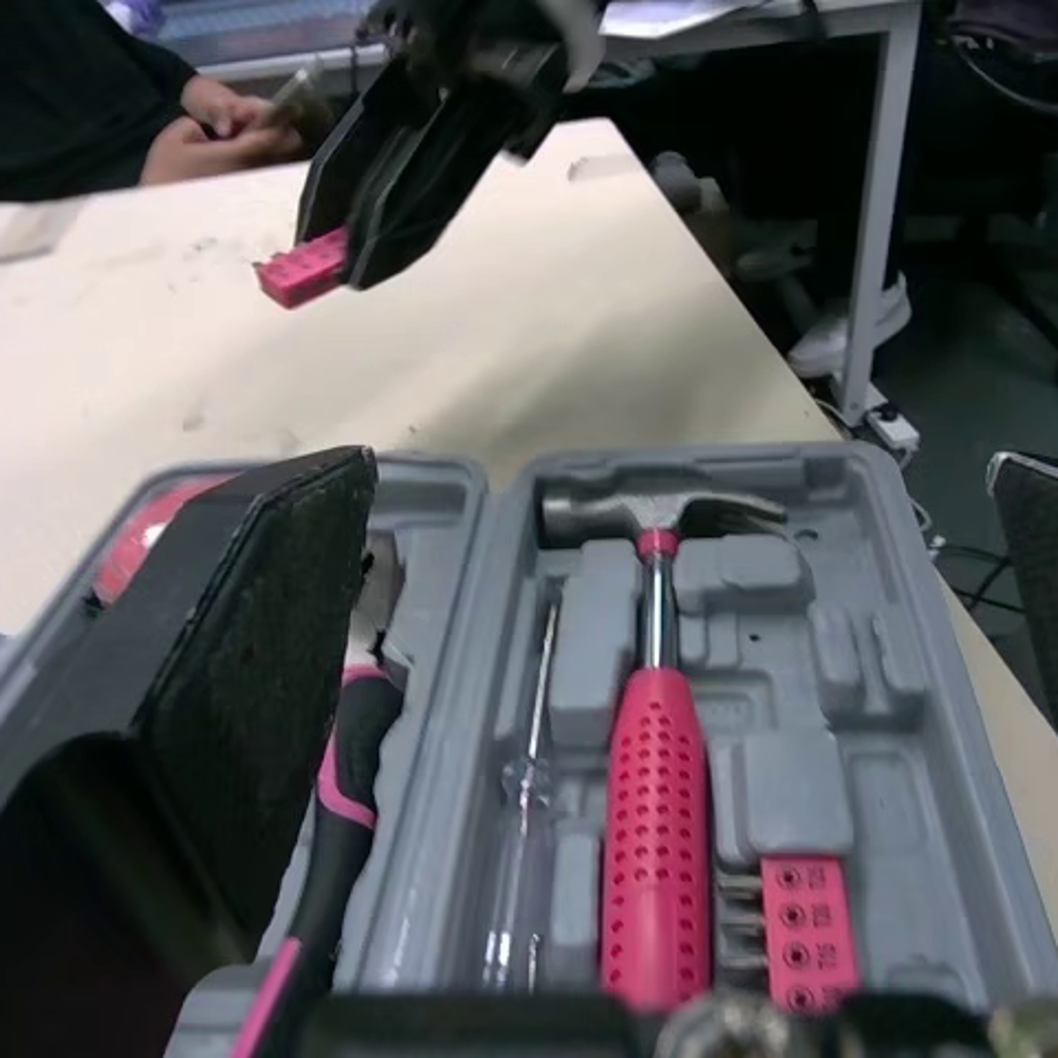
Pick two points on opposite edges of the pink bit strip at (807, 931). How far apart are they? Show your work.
True span ~ 1.6 cm
Opposite edges: (766, 934), (850, 928)
Span in pixels = sqrt((850 - 766)**2 + (934 - 928)**2) = 84 px
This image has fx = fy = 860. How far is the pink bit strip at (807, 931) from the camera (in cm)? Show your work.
Distance = focal length * true span / span in pixels = 860 * 1.6 / 84 = 16.4 cm
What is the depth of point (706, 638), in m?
0.23
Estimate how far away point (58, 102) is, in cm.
87.5
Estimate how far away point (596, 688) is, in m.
0.20
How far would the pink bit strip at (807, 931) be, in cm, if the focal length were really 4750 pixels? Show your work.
Distance = focal length * true span / span in pixels = 4750 * 1.6 / 84 = 90.5 cm
